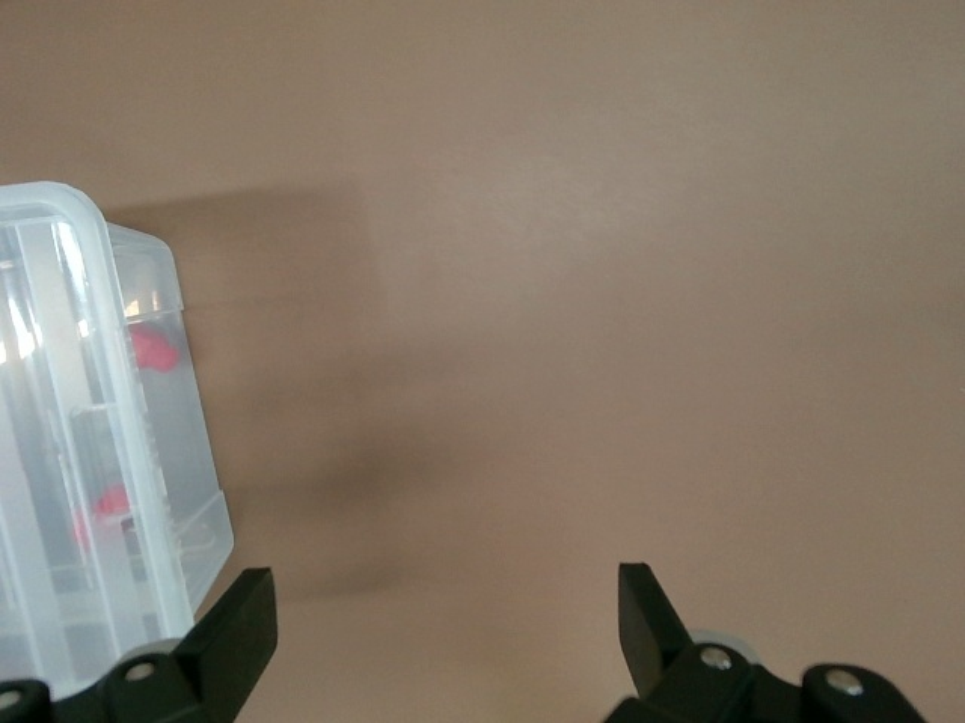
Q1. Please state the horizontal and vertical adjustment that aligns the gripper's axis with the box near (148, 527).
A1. It's 225 millimetres left and 84 millimetres down.

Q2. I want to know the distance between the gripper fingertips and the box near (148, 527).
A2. I'd put it at 338 millimetres.

